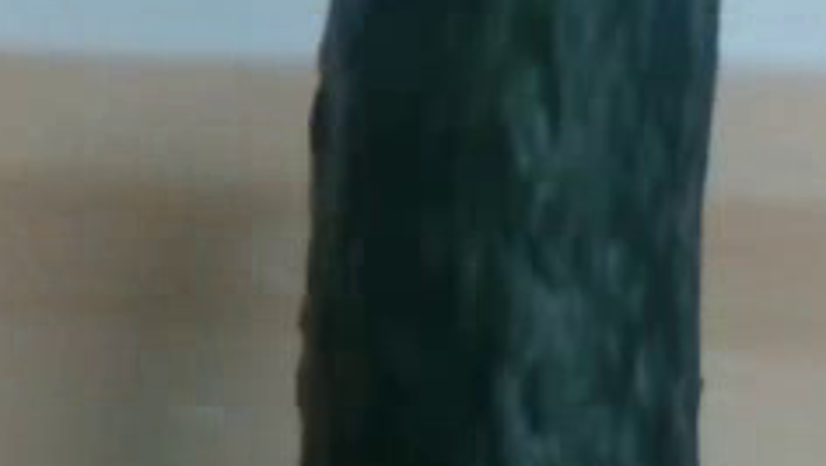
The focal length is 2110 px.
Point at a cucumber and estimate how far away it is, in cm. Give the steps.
Location: (516, 61)
Endpoints: (304, 437), (696, 450)
Apparent span = sqrt((696 - 304)**2 + (450 - 437)**2) = 392 px
True span ~ 2.9 cm
Distance = focal length * true span / apparent span = 2110 * 2.9 / 392 = 15.6 cm
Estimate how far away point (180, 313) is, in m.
0.318
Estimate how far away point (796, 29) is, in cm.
32.6
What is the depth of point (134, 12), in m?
0.332
